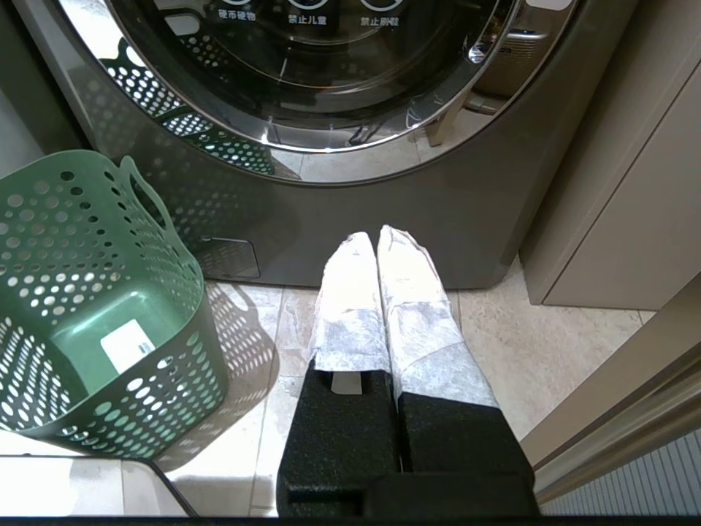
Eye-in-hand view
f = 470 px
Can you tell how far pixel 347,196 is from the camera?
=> 68.8 cm.
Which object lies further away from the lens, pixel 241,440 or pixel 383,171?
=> Pixel 241,440.
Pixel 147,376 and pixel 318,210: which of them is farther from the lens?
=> Pixel 318,210.
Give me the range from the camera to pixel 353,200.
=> 69.7 cm.
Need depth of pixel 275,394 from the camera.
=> 78.7 cm.
